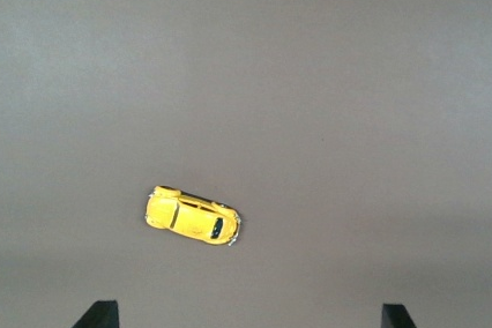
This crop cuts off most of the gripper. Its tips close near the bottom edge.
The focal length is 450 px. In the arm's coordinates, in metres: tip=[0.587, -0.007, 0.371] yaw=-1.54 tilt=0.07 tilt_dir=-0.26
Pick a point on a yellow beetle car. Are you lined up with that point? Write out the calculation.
Yellow beetle car: pixel (189, 215)
Spot straight below the gripper: (265, 185)
Gap right in the image ≈ -0.085 m
Gap up in the image ≈ -0.028 m
Image right, in the arm's axes = (cos(yaw), sin(yaw)) = (cos(-1.54), sin(-1.54)) = (0.031, -1.000)
Image up, in the arm's axes = (-sin(yaw), cos(yaw)) = (1.000, 0.031)
Move = gap right × image right + gap up × image up = -0.085 × (0.031, -1.000) + (-0.028) × (1.000, 0.031) = (-0.031, 0.084) m
Target = tip + move = (0.587, -0.007) + (-0.031, 0.084) = (0.556, 0.077) m
Distance to move = √((-0.031)² + 0.084²) = 0.090 m
Lined up (within 0.02 m)? 0.090 ≥ 0.02, so no
